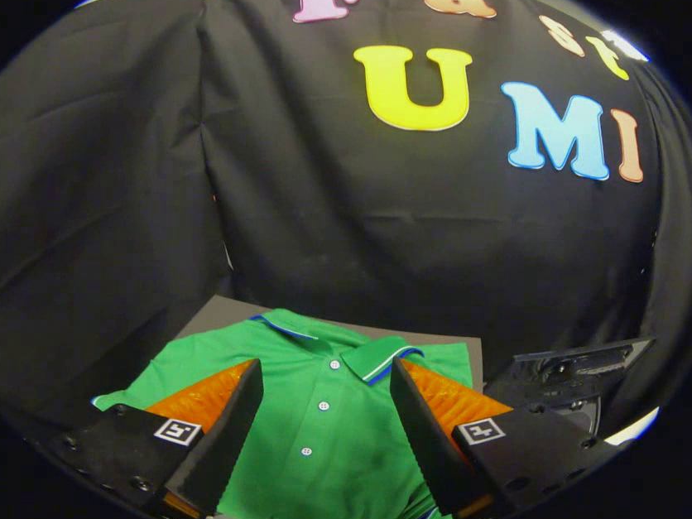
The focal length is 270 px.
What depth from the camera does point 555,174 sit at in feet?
1.888

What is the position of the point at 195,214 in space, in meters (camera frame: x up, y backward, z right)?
(0.145, -0.672, -0.421)

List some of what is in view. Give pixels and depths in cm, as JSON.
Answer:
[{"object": "green polo shirt", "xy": [317, 412], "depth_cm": 19.2}]

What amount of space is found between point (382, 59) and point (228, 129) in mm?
485

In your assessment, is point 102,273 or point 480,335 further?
point 480,335

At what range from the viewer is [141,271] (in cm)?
56.9

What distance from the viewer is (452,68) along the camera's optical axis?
51.7 centimetres

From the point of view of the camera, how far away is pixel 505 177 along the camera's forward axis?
2.083 feet

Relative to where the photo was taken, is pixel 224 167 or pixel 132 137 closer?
pixel 132 137

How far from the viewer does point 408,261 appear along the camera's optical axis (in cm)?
82.0

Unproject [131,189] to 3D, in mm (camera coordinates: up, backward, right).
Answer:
(200, -497, -532)

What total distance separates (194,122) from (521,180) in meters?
0.948

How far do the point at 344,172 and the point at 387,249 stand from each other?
290 millimetres

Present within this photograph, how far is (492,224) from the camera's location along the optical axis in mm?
704

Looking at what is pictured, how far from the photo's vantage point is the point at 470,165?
0.648 meters

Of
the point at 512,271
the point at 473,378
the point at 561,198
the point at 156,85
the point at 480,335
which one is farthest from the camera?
the point at 480,335

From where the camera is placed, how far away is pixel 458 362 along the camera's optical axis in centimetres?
24.7

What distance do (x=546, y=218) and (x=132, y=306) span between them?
121.7 centimetres
